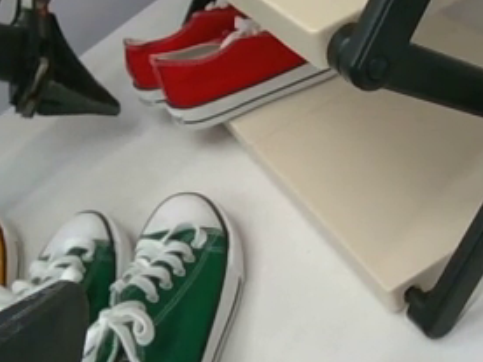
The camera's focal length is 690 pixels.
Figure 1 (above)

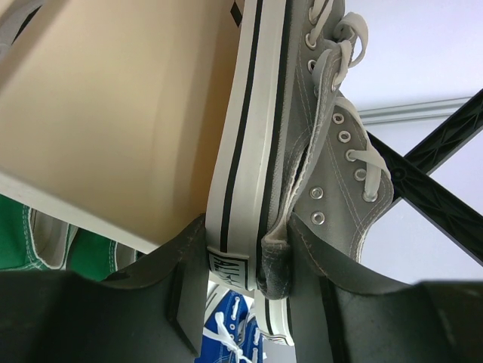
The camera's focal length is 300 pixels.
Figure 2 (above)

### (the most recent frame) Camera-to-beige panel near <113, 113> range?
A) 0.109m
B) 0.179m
A) 0.109m

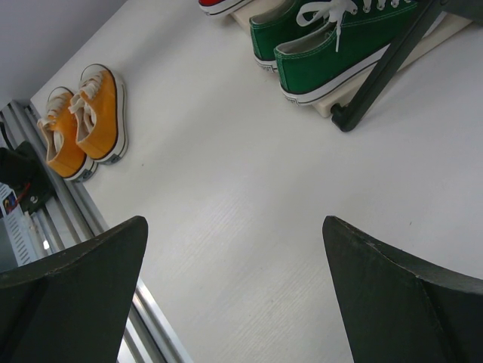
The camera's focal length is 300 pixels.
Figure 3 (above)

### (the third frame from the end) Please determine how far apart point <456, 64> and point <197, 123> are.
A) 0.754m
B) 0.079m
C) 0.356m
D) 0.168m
C) 0.356m

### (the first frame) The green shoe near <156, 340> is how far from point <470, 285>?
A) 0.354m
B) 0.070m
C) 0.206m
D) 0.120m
C) 0.206m

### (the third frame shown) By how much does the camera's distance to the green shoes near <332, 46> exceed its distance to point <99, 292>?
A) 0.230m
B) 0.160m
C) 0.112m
A) 0.230m

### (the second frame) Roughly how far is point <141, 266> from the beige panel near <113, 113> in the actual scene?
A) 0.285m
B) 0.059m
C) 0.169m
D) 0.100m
B) 0.059m

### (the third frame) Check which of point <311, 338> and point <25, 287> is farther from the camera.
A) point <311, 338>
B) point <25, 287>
A) point <311, 338>

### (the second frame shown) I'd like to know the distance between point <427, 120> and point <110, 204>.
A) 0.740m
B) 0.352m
A) 0.740m

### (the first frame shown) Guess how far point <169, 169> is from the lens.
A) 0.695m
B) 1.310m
A) 0.695m

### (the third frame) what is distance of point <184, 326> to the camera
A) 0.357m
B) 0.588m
A) 0.357m

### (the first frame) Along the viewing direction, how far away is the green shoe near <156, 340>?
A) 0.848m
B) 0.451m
B) 0.451m

